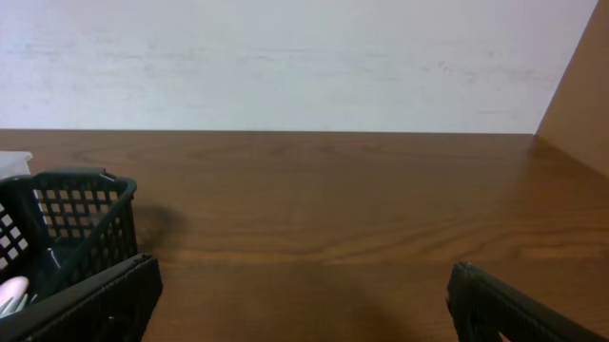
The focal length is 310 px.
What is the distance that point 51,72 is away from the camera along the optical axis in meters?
0.533

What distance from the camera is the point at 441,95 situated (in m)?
0.605

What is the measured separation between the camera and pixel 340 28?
1.735 feet

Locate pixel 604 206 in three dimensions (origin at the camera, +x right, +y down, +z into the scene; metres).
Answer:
(0.433, 0.053, 0.438)

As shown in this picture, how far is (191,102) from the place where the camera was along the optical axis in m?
0.573

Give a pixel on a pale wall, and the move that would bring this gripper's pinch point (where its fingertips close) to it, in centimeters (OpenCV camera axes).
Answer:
(284,57), offset (-2.9, -23.3, 45.0)

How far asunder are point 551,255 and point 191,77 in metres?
0.585

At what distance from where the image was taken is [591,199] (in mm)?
454

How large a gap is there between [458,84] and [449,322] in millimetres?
476

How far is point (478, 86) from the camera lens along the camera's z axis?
60.1 cm

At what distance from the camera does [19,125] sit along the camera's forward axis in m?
0.577

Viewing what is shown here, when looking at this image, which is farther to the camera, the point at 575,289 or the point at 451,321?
the point at 575,289

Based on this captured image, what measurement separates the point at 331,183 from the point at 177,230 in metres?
0.221

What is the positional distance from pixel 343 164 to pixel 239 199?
0.185 m

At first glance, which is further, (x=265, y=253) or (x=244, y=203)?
(x=244, y=203)

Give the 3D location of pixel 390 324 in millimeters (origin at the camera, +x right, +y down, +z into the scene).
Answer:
(78, 136, 268)

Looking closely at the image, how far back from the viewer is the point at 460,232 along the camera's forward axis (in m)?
0.377

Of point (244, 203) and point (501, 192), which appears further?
point (501, 192)
